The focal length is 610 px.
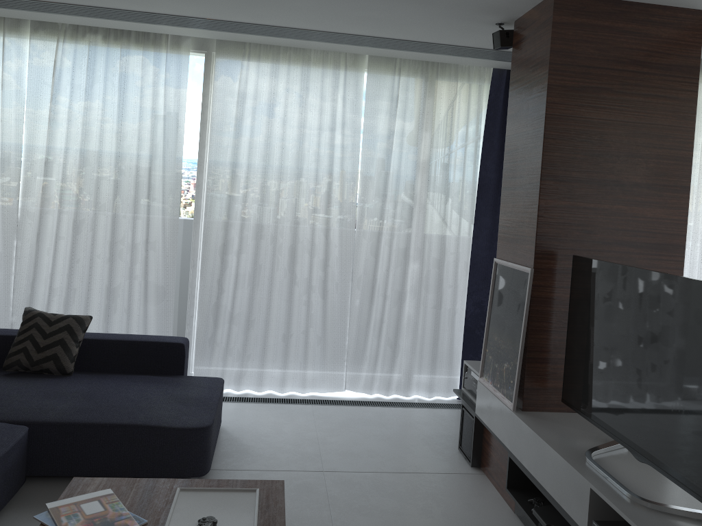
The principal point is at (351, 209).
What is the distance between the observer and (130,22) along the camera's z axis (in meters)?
4.06

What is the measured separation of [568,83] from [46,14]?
331 centimetres

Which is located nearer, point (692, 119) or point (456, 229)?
point (692, 119)

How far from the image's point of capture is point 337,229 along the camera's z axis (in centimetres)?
452

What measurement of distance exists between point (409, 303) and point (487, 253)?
2.34ft

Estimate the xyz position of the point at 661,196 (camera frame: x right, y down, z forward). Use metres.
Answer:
(1.55, -0.06, 3.02)

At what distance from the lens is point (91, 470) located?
2.95 metres

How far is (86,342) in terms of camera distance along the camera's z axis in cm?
374

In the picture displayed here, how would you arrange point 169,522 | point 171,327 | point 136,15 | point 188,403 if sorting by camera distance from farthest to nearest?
point 171,327 → point 136,15 → point 188,403 → point 169,522

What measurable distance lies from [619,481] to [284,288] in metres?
2.73

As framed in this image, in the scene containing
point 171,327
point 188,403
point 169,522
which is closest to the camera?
point 169,522

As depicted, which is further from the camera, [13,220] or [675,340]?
[13,220]

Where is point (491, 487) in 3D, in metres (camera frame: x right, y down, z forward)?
(0.75, 1.49, 3.23)

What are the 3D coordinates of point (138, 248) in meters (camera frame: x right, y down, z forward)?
(-1.55, 0.29, 4.41)

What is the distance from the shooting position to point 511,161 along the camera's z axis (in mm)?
3327

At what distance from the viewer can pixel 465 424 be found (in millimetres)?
3598

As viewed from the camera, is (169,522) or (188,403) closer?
(169,522)

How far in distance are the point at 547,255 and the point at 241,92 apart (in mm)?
2486

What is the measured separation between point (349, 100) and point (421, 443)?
2437 millimetres

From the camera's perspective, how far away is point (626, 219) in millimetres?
3005

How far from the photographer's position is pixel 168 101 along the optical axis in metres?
4.40

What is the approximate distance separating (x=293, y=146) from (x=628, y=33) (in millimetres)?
2379

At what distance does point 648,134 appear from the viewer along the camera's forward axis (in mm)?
3008
